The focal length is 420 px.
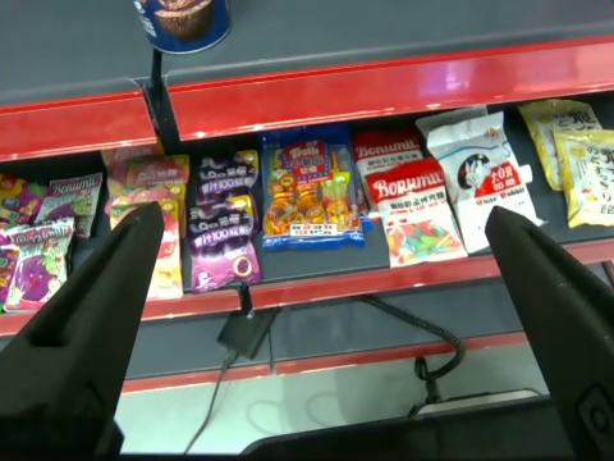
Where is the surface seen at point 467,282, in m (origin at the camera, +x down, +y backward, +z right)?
(0.133, -1.080, 0.412)

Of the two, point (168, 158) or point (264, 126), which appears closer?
point (264, 126)

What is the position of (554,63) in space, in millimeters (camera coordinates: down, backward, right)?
(-123, -312, 182)

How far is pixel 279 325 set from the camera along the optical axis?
3.409 feet

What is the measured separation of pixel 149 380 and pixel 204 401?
0.583ft

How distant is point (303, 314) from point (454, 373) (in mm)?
420

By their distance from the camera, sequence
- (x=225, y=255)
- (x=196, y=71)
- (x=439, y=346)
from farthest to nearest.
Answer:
(x=439, y=346)
(x=225, y=255)
(x=196, y=71)

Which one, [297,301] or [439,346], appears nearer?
[297,301]

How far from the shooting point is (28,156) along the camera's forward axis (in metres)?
0.312

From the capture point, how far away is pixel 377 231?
0.691m

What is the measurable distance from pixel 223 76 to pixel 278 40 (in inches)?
2.04

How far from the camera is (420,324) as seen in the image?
3.387 feet

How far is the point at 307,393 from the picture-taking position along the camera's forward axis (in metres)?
1.116

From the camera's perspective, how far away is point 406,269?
677 millimetres

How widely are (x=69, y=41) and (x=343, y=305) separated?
85.9cm

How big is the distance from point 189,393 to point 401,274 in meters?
0.729

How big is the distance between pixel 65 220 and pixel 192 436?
67.1 centimetres

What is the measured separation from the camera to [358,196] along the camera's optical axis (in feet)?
2.322

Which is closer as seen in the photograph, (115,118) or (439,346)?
(115,118)

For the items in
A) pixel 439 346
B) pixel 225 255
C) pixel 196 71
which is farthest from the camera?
pixel 439 346

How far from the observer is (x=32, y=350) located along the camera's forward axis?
7.4cm

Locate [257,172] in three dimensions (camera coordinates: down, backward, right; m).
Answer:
(-0.101, -0.732, -0.086)

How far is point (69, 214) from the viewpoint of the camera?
2.395ft
